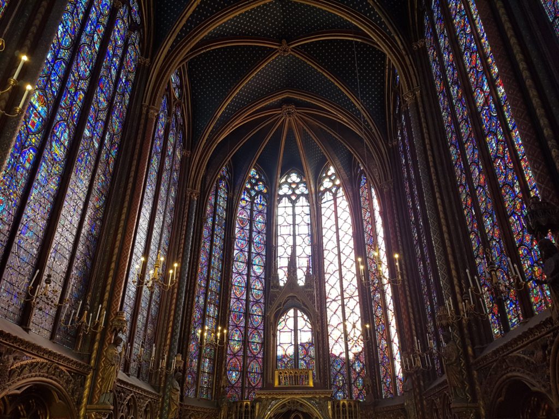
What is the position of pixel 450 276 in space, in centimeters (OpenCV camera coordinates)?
(425, 166, 1128)

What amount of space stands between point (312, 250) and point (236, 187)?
537cm

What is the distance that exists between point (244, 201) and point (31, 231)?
16.3m

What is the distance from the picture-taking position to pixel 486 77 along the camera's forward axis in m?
9.98

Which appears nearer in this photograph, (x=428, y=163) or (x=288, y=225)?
(x=428, y=163)

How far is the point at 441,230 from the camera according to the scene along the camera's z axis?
11.9 metres

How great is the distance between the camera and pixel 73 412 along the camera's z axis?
9.89 m

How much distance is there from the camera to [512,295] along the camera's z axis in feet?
31.2

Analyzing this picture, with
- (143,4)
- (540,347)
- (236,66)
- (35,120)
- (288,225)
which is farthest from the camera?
(288,225)

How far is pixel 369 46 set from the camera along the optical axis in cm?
1884

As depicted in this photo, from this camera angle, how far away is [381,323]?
63.9 ft

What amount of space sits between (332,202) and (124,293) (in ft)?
47.5

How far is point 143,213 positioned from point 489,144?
413 inches

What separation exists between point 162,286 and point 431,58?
11.8m

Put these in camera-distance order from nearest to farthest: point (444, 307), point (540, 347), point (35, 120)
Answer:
point (540, 347)
point (35, 120)
point (444, 307)

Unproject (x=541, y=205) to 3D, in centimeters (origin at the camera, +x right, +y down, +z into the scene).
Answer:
(379, -5, 659)

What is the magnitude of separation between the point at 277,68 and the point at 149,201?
29.9 ft

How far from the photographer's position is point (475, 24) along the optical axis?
1059cm

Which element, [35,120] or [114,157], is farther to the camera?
[114,157]

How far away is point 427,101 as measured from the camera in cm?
1396

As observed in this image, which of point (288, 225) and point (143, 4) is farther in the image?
point (288, 225)

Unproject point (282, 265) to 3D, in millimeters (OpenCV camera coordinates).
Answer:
(155, 2894, 23516)

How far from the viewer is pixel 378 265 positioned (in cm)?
1188
